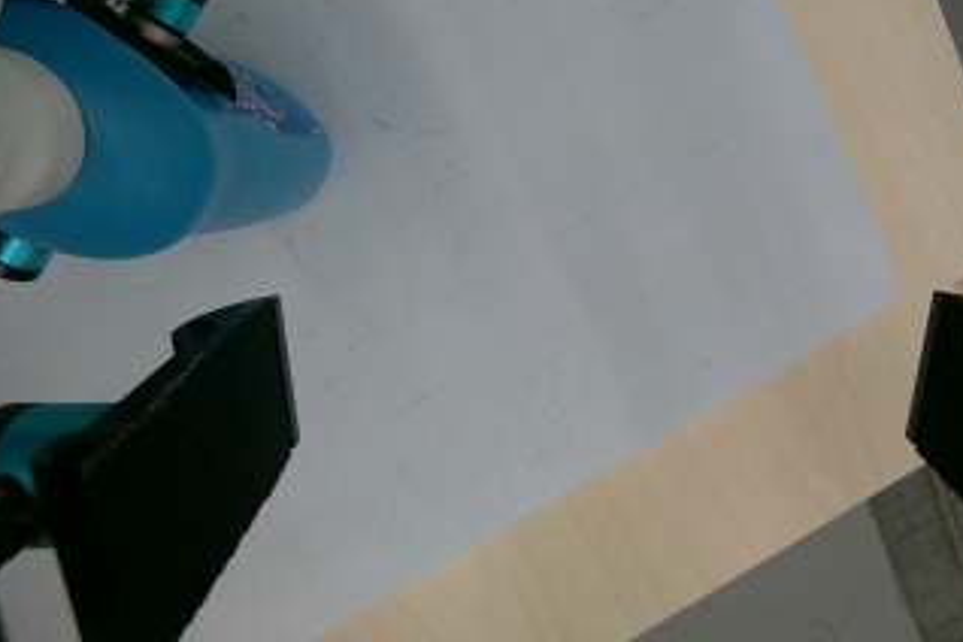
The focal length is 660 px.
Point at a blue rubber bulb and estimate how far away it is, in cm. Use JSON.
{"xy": [201, 165], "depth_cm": 15.9}
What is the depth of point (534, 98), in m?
0.315
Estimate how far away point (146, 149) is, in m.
0.150
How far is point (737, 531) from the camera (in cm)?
38.9
